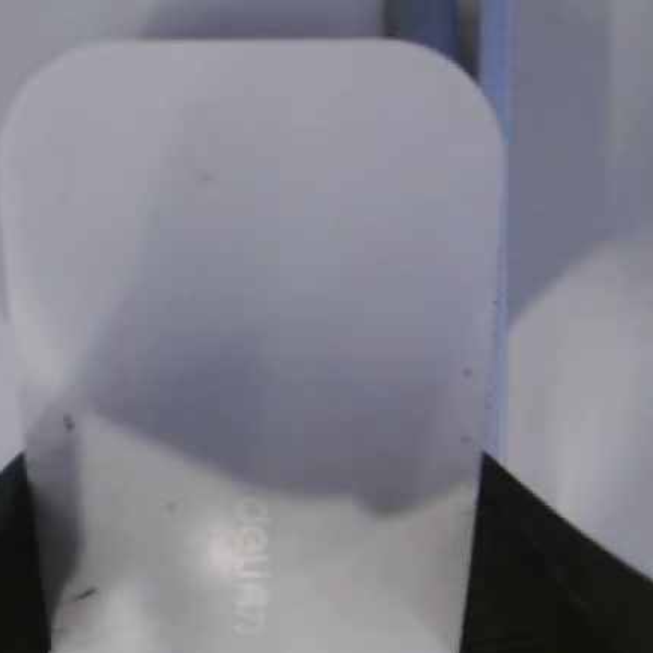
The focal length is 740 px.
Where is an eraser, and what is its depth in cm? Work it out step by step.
Location: (247, 300)
Opposite edges: (24, 380), (485, 380)
Span in the image = 485 - 24 = 461 px
True span ≈ 6.1 cm
Distance from the camera = focal length × true span / span in the image = 740 × 6.1 / 461 = 9.8 cm
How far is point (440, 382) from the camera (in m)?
0.099
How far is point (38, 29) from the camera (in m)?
0.119
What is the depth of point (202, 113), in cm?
8.9
